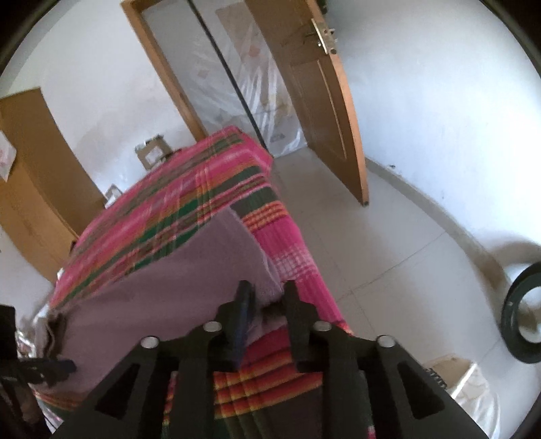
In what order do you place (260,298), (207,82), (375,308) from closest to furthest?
(260,298), (375,308), (207,82)

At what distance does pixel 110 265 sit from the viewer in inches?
11.54

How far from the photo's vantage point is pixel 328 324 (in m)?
0.08

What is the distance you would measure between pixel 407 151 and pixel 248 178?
3.323 ft

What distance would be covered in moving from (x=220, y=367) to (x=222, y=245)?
0.386 ft

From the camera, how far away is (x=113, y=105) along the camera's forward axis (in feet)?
3.23

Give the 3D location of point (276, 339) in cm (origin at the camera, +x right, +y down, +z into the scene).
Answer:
(0.4, 6.7, 12.0)

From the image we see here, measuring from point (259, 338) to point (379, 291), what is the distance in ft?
2.69

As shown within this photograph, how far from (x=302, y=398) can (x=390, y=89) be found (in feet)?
3.76

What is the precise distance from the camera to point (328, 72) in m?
0.69

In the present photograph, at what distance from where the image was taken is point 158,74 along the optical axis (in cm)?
97.9

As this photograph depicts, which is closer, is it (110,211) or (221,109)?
(110,211)

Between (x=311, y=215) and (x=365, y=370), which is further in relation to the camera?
(x=311, y=215)

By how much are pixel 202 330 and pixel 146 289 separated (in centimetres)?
15.4

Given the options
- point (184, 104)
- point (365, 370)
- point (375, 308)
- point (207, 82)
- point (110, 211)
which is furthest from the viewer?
point (207, 82)

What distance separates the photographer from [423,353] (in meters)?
0.52

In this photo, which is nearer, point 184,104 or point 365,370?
point 365,370

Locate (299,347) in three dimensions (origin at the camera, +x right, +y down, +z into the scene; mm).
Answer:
(11, 43, 69)

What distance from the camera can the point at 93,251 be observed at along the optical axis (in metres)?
0.40

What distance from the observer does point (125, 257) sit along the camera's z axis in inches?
11.17

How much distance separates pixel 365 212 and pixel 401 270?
413 mm

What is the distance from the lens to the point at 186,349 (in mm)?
63

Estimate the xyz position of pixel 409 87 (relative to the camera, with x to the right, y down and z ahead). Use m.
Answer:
(0.605, -0.630, 0.593)
